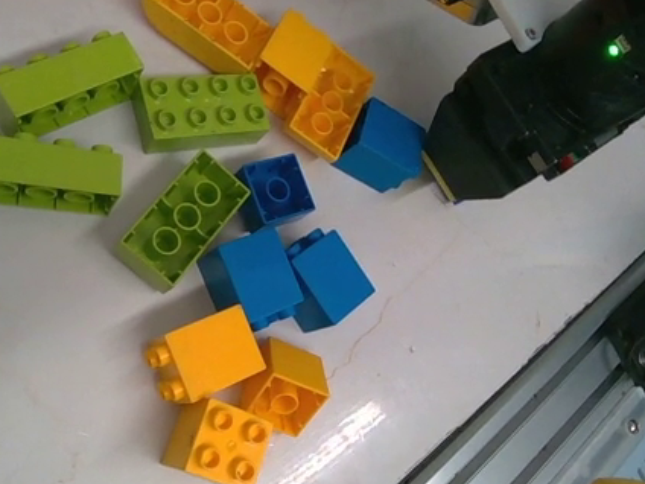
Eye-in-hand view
Question: If a marble started at the green brick near (186, 111) and rolled straight toward the right edge of the photo, would it cross the photo's centre line?
Answer: Yes.

Question: For someone standing opposite the camera and facing it, is the small blue brick near (382, 152) to their right or left of the green brick near (186, 111)?
Answer: Left.

Question: Taking the top-left corner as the origin, which would have the minimum y pixel coordinate, the long green lego near (172, 233) or the green brick near (186, 111)?
Answer: The green brick.

Question: If the wrist camera were rolled a half turn about its viewing axis before the shot, which side of the long green lego near (172, 233) would the small blue brick near (382, 152) appear on, left or right?
Answer: Left.

Question: Which of the long green lego near (172, 233) or the green brick near (186, 111) has the larger y coordinate if y increases upward in the image?
Answer: The green brick.

Question: Hit the long green lego near (172, 233) from its right side, as seen in the image: would it move toward the picture's middle?
Answer: No.

